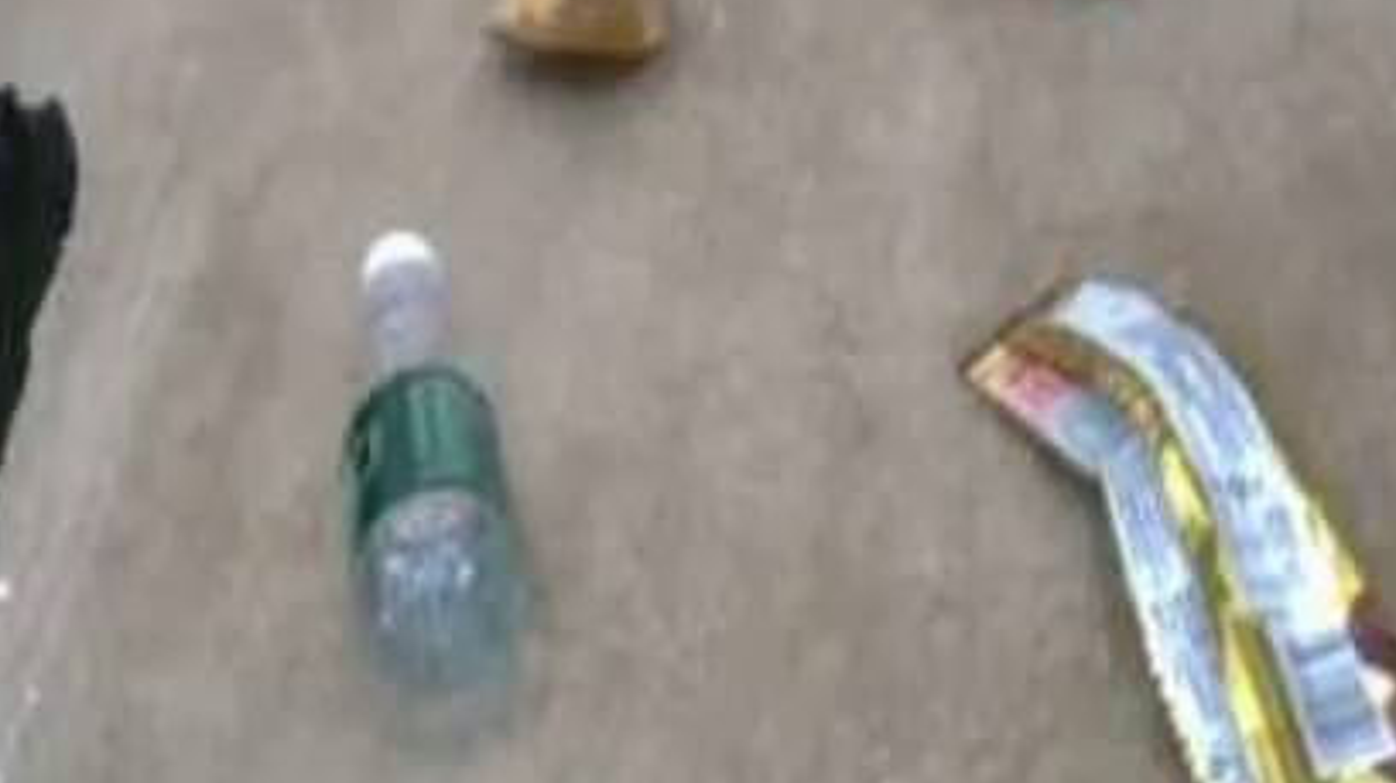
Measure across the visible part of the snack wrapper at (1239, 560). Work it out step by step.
Physical span ≈ 7.0 cm
Edges: (1129, 616), (1331, 515)
Apparent span = √((1331 − 1129)² + (616 − 515)²) = 226 px
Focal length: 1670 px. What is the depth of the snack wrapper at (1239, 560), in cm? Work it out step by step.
Depth = focal length × physical span ÷ apparent span = 1670 × 7.0 ÷ 226 = 51.7 cm
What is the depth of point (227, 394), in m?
0.720
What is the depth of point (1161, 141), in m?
0.676
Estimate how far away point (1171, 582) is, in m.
0.517
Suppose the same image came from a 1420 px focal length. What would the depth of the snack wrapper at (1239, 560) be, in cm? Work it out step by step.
Depth = focal length × physical span ÷ apparent span = 1420 × 7.0 ÷ 226 = 44.0 cm
